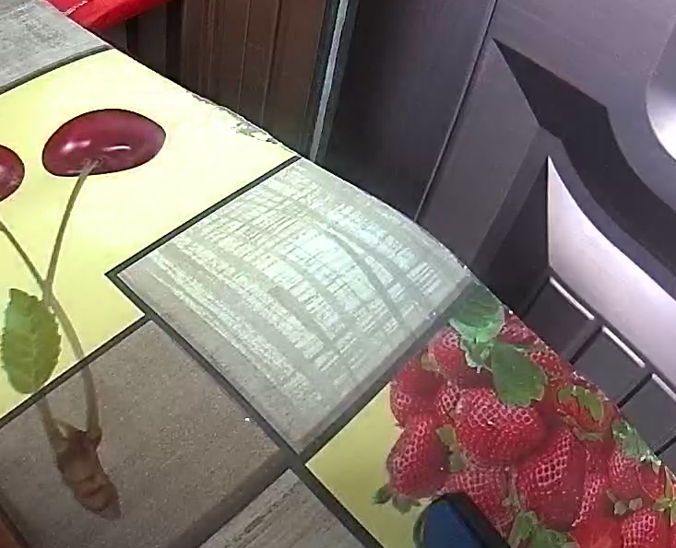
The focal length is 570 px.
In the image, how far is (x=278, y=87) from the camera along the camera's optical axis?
352 millimetres

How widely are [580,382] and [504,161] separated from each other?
30.5cm

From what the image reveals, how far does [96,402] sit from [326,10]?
0.263 meters

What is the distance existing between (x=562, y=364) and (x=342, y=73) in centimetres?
25.7

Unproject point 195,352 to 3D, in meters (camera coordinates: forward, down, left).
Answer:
(0.125, 0.018, 0.032)

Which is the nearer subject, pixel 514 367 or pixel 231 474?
pixel 231 474

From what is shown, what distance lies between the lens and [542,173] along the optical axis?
0.404 meters

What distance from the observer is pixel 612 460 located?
5.05 inches

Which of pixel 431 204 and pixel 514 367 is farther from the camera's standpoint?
pixel 431 204

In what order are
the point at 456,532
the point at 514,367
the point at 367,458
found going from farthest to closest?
the point at 514,367, the point at 367,458, the point at 456,532

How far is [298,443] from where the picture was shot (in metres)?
0.117

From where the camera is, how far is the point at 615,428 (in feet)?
0.441

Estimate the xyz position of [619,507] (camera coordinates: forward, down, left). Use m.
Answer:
(0.121, 0.053, -0.073)

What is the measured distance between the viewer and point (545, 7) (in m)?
0.331

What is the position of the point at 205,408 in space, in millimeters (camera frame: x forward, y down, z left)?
(117, 29, 28)

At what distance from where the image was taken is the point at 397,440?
0.123 meters

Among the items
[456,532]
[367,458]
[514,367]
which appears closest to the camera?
[456,532]

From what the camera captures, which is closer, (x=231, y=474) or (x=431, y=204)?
(x=231, y=474)

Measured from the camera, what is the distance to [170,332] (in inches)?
5.00

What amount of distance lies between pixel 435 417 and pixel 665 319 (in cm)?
34.2

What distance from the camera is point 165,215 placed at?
150 mm

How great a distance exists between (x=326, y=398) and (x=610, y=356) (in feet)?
1.244

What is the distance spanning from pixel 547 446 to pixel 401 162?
368mm
